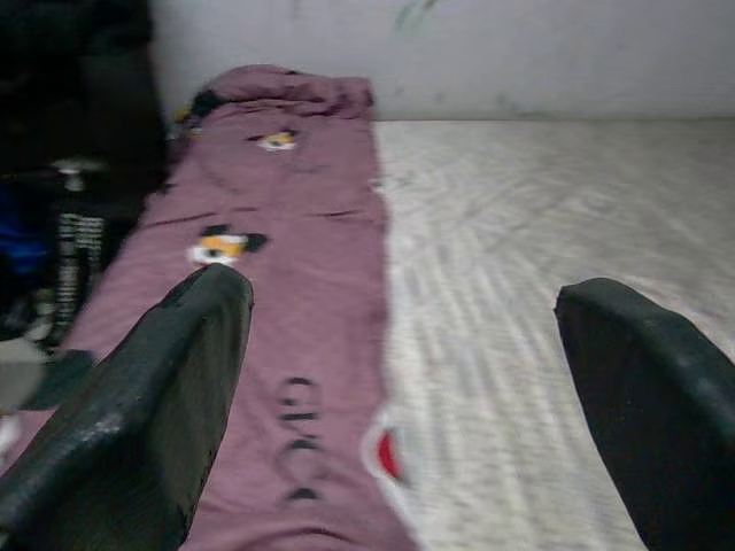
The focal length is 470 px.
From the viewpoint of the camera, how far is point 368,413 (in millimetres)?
501

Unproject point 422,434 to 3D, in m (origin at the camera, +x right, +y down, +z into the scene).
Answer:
(0.064, 0.181, 0.521)

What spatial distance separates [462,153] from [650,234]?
490 millimetres

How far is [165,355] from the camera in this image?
0.212ft

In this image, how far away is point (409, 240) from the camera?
0.848 metres

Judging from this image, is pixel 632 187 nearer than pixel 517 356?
No

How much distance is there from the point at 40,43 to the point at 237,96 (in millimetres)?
476

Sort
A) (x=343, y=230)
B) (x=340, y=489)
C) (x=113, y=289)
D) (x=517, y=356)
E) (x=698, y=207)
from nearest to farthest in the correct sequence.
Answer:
(x=340, y=489) < (x=517, y=356) < (x=113, y=289) < (x=343, y=230) < (x=698, y=207)

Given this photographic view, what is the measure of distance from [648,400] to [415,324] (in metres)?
0.598

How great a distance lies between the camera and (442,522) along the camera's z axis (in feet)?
1.449

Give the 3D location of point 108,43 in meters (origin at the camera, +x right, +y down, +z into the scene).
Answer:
(-0.504, -0.451, 0.927)

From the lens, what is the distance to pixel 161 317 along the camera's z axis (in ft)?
0.242

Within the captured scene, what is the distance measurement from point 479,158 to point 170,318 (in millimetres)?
1166

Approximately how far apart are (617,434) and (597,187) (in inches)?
42.69

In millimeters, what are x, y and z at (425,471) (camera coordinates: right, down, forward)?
(63, 207, 485)

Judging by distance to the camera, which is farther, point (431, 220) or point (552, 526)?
point (431, 220)

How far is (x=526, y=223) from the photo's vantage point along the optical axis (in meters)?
0.901

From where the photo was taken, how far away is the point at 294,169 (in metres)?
1.029

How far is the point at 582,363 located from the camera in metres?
0.095

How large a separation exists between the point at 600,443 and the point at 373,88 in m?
1.394

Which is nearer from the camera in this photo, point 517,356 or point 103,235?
point 517,356

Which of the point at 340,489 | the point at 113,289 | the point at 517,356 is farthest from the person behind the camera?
the point at 113,289

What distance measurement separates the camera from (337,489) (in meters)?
0.428
